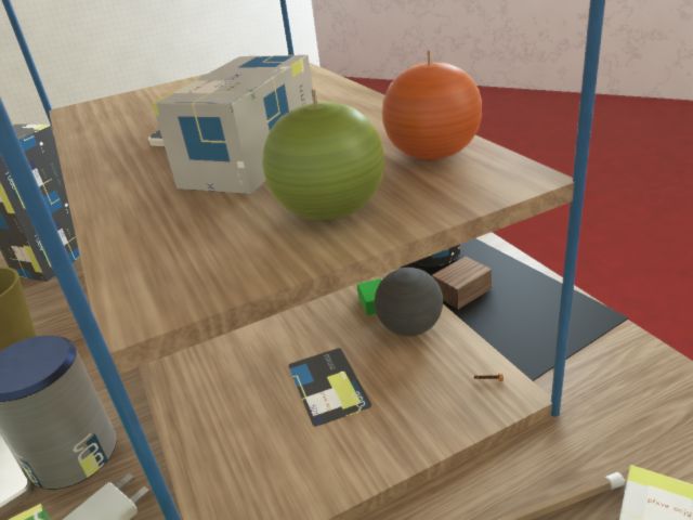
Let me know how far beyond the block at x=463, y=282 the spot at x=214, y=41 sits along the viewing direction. 0.400m.
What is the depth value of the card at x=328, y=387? 0.538m.
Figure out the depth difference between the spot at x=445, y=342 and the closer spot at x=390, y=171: 0.139m.
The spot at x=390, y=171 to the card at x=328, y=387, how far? 0.214m.
